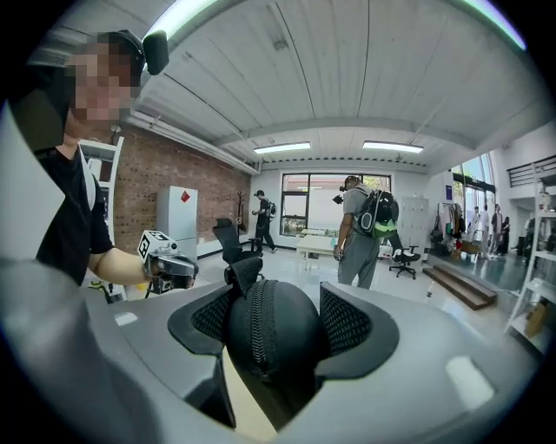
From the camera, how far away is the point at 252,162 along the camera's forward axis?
437.8 cm

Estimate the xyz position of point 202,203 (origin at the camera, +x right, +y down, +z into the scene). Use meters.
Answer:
(-1.837, -0.393, 2.903)

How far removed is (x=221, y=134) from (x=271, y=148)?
1.25 m

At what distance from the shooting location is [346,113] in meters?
1.64

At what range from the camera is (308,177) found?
422.1cm

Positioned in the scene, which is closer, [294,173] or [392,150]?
[392,150]

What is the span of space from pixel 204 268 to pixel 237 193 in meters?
2.50

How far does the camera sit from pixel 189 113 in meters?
1.66

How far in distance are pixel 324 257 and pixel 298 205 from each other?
193.4 cm

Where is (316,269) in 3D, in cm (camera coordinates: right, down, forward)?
(85.3, 112.8, 280.7)

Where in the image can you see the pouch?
[268,334]

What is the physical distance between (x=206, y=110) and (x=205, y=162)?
4.393 ft

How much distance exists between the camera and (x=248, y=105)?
166.8 cm

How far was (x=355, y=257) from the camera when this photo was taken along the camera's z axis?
1.16m

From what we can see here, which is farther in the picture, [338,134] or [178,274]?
[338,134]

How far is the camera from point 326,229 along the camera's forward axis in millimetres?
4122

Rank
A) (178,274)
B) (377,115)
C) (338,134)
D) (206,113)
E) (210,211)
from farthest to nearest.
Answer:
1. (210,211)
2. (338,134)
3. (206,113)
4. (377,115)
5. (178,274)

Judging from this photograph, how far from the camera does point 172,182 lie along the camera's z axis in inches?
83.42
